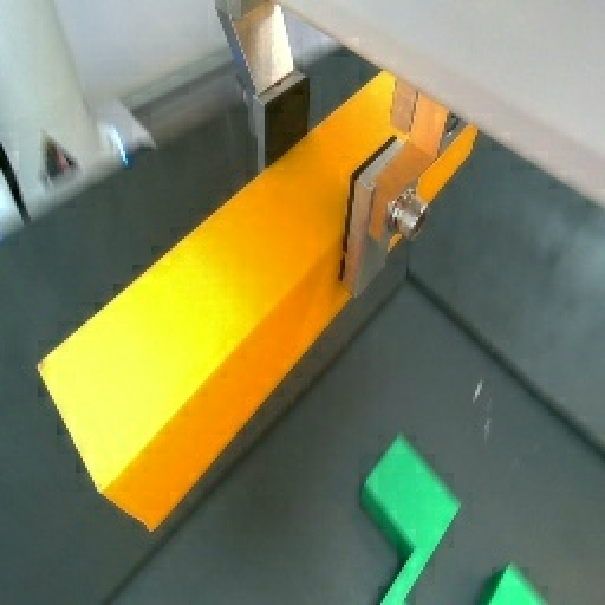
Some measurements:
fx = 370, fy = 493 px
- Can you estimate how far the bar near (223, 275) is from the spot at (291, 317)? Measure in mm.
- About 26mm.
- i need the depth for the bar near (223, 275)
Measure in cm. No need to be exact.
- About 12cm.
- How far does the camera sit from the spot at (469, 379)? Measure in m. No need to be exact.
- About 0.38m.
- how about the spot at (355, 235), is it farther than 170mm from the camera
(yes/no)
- No.
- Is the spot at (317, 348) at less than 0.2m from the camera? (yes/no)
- No.
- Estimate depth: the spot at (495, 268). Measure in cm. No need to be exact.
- About 38cm.
